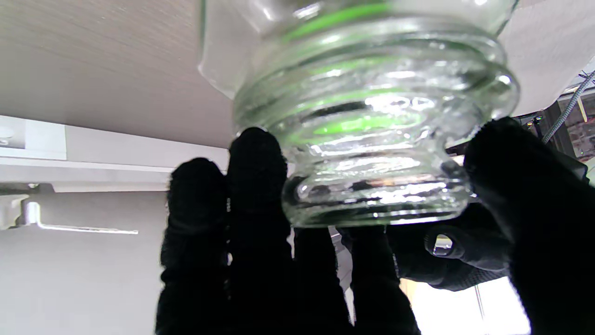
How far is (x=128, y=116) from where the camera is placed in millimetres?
376

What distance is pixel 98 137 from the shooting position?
0.41 m

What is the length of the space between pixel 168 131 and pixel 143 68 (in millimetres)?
201

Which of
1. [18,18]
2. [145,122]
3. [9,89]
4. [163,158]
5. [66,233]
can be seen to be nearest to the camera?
[18,18]

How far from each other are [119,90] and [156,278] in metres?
0.28

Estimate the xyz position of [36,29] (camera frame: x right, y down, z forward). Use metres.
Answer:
(-0.216, -0.110, 0.201)

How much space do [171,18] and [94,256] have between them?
33.6 cm

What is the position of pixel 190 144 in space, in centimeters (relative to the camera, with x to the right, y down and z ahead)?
(-24.3, -4.4, 54.5)

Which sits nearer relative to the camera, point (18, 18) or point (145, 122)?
point (18, 18)

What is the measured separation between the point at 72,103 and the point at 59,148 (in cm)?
9.2

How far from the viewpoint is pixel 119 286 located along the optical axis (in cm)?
35.7

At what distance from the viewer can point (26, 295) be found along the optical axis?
28.6cm

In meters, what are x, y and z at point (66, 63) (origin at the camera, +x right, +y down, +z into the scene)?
(-0.233, -0.099, 0.245)

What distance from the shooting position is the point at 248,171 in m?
0.07

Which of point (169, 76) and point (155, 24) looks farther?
point (169, 76)

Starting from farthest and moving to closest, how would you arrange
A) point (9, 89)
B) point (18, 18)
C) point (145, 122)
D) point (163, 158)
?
point (163, 158) > point (145, 122) > point (9, 89) > point (18, 18)

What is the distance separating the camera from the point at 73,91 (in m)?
0.29

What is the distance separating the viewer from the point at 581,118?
5.916 feet

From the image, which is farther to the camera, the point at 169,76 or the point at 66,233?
the point at 66,233

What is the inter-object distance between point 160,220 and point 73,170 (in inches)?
5.72

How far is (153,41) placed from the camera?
235mm

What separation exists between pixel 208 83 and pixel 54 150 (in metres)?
0.25

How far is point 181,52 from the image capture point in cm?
25.7
